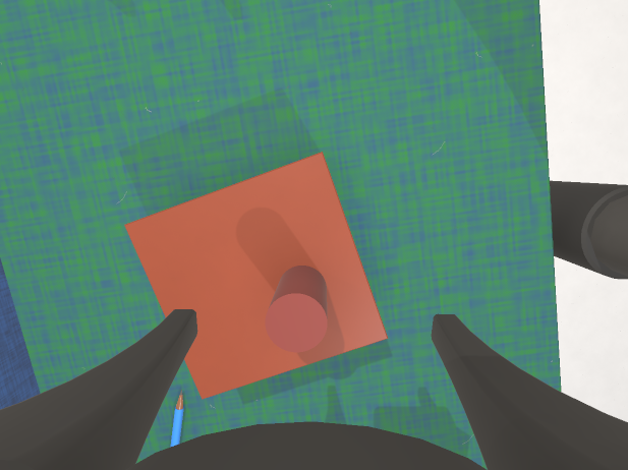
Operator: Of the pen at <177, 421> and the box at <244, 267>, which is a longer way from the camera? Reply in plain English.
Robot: The pen, I'd say.
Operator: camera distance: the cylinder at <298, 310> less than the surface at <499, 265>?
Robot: Yes
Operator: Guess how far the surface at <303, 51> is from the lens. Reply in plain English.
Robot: Depth: 35.5 centimeters.
